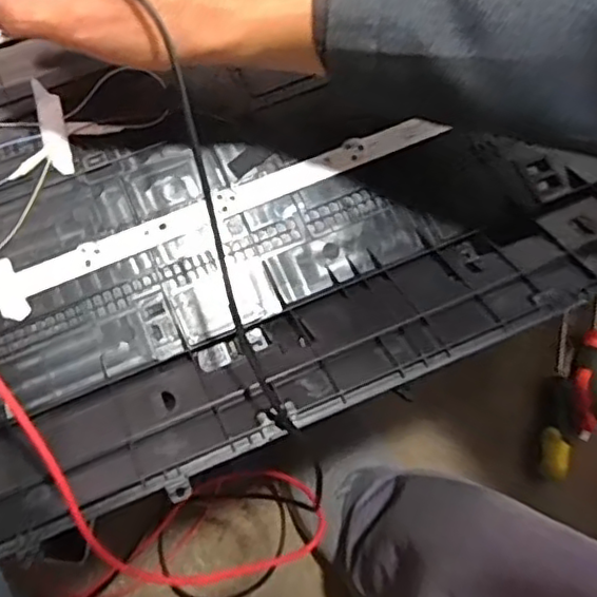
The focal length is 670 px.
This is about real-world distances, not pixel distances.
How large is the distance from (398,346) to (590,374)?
0.427 m

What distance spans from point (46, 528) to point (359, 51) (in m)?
0.264

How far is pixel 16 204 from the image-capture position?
372 mm

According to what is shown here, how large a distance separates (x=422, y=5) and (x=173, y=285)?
0.643ft

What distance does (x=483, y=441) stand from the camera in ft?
2.407

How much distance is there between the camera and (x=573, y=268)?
15.72 inches

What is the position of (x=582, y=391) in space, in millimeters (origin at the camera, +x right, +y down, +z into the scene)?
(263, 79, 738)

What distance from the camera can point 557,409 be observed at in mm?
736

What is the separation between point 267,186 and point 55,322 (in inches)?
5.80

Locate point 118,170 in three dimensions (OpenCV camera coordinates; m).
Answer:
(-0.110, -0.079, 0.391)

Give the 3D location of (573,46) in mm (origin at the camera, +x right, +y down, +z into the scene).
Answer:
(113, -108, 295)

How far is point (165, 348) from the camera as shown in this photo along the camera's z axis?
374 mm

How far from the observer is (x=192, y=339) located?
37.7 centimetres

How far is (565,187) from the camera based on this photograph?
438mm

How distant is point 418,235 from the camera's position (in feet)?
1.358

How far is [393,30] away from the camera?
0.301 metres
